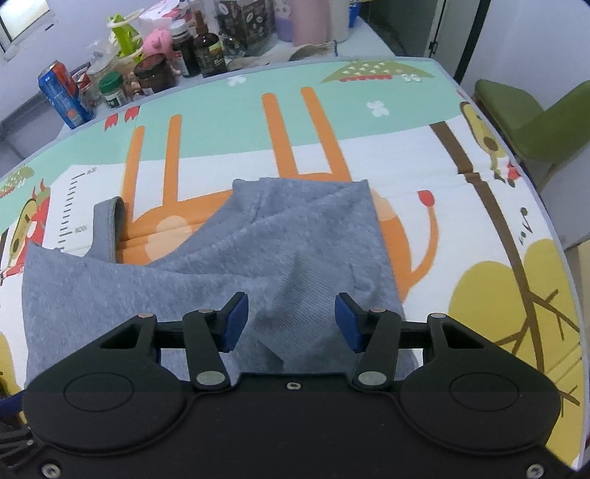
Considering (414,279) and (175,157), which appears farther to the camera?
(175,157)

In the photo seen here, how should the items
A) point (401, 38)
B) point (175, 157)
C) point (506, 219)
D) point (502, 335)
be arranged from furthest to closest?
point (401, 38) > point (175, 157) > point (506, 219) > point (502, 335)

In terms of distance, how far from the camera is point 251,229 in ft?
0.822

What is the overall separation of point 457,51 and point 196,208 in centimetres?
167.9

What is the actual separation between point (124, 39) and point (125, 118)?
25.7cm

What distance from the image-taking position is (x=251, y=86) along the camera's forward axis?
398mm

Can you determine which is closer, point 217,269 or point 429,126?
point 217,269

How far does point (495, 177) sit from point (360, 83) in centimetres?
25.6

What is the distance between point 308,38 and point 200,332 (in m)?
0.527

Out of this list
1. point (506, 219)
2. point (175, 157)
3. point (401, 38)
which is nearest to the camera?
point (506, 219)

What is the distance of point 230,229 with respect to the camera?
26.0 cm

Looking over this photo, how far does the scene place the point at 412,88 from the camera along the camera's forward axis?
390 mm

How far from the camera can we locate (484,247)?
263 mm

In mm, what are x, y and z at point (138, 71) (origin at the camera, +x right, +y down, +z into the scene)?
(-281, -293, 367)

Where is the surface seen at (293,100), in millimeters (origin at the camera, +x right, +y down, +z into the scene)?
(-4, -204, 379)

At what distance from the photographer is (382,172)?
12.46 inches

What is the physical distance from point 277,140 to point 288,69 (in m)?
0.174

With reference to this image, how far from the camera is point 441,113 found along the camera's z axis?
366 millimetres

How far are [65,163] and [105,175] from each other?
0.149 meters

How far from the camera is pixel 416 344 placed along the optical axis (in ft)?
0.279

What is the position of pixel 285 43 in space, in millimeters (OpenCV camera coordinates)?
(-22, -396, 466)

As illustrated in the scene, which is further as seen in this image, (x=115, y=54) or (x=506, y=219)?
(x=115, y=54)

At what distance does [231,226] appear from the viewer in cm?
26.2
